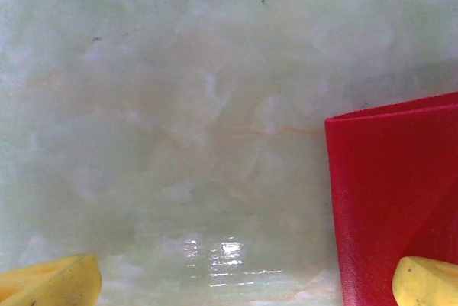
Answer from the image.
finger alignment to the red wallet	right by 1.7 inches, up by 1.2 inches
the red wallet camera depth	3.2 inches
